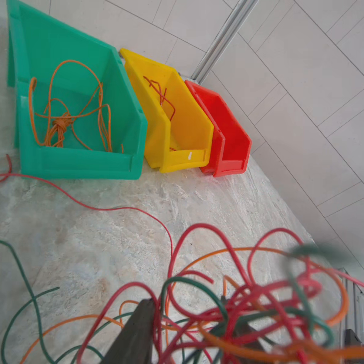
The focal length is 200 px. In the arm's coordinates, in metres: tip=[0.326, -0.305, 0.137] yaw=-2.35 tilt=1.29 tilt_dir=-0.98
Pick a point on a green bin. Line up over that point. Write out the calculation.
Green bin: pixel (81, 164)
Going straight down, the gripper lands at: (100, 346)
Offset right in the image ≈ -0.072 m
Offset up in the image ≈ 0.133 m
Image right, in the arm's axes = (cos(yaw), sin(yaw)) = (cos(-2.35), sin(-2.35)) = (-0.703, -0.711)
Image up, in the arm's axes = (-sin(yaw), cos(yaw)) = (0.711, -0.703)
Move = offset right · image right + offset up · image up = -0.072 · (-0.703, -0.711) + 0.133 · (0.711, -0.703) = (0.145, -0.042) m
Goal = tip + move = (0.326, -0.305) + (0.145, -0.042) = (0.471, -0.347) m
Distance to move = √(0.145² + (-0.042)²) = 0.151 m
Lined up before the move (within 0.02 m)? 0.151 ≥ 0.02, so no
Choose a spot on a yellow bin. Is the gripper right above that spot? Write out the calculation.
Yellow bin: pixel (188, 157)
Going straight down, the gripper lands at: (100, 346)
Offset right in the image ≈ 0.059 m
Offset up in the image ≈ 0.235 m
Image right, in the arm's axes = (cos(yaw), sin(yaw)) = (cos(-2.35), sin(-2.35)) = (-0.703, -0.711)
Image up, in the arm's axes = (-sin(yaw), cos(yaw)) = (0.711, -0.703)
Move = offset right · image right + offset up · image up = 0.059 · (-0.703, -0.711) + 0.235 · (0.711, -0.703) = (0.126, -0.207) m
Goal = tip + move = (0.326, -0.305) + (0.126, -0.207) = (0.452, -0.512) m
Distance to move = √(0.126² + (-0.207)²) = 0.242 m
Lined up (within 0.02 m)? 0.242 ≥ 0.02, so no
